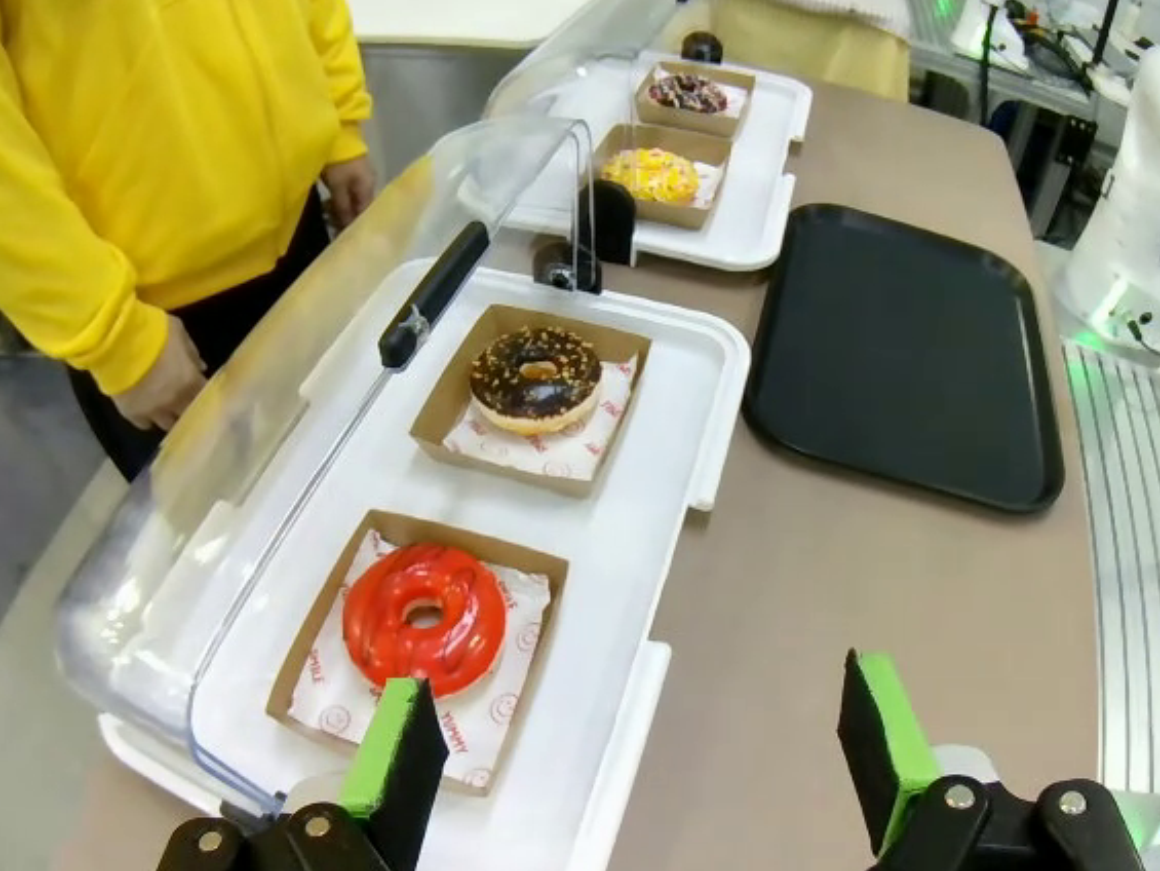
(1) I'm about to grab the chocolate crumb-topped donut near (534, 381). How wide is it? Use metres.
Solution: 0.089 metres
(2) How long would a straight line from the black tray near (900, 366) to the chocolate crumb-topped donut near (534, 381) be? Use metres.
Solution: 0.305 metres
